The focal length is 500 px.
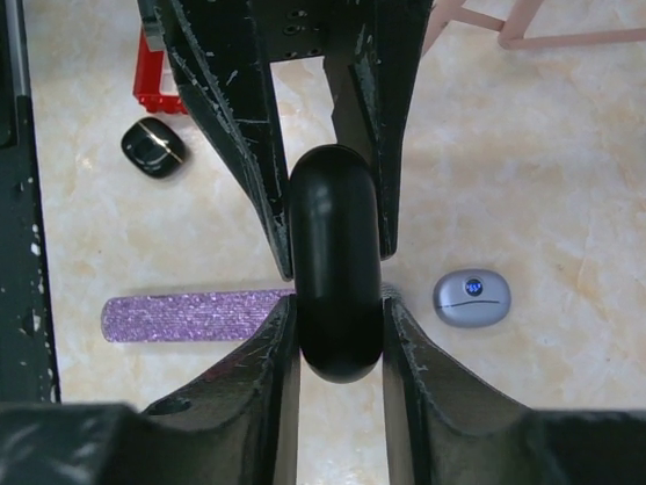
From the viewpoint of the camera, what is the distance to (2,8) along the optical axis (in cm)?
48.7

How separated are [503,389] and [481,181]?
0.591ft

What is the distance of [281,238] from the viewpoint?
0.492 feet

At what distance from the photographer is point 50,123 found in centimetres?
47.4

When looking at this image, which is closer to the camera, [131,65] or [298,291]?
[298,291]

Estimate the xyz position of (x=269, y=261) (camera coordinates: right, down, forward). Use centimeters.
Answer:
(-4.5, 1.7, 44.0)

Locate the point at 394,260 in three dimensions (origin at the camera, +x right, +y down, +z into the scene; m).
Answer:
(0.063, 0.016, 0.433)

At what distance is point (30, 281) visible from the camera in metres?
0.45

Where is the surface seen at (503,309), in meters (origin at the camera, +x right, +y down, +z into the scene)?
(0.147, 0.054, 0.396)

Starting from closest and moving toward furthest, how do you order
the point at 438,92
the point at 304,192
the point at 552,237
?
the point at 304,192
the point at 552,237
the point at 438,92

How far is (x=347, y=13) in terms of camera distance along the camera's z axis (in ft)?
0.47

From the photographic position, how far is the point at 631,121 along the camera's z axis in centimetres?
44.0

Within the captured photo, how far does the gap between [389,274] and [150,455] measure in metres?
0.40

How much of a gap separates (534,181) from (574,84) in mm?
104

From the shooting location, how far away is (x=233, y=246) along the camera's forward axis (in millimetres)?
445

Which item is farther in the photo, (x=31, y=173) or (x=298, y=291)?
(x=31, y=173)

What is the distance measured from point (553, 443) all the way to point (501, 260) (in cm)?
41.9

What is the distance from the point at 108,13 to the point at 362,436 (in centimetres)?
45.2

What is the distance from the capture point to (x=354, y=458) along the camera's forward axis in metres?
0.41

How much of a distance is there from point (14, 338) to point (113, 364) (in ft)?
0.29

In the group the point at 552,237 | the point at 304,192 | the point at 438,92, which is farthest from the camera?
the point at 438,92

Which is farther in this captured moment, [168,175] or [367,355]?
[168,175]

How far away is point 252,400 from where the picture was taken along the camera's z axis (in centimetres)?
7.6
